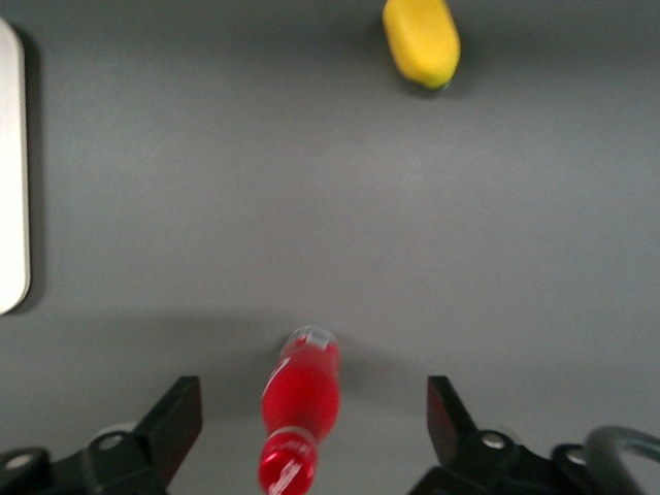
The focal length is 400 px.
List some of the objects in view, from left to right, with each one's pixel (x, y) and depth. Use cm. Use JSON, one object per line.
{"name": "white plastic tray", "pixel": [14, 270], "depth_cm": 36.0}
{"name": "red bottle", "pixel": [300, 397], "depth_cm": 23.8}
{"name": "yellow mango", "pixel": [423, 39], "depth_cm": 31.3}

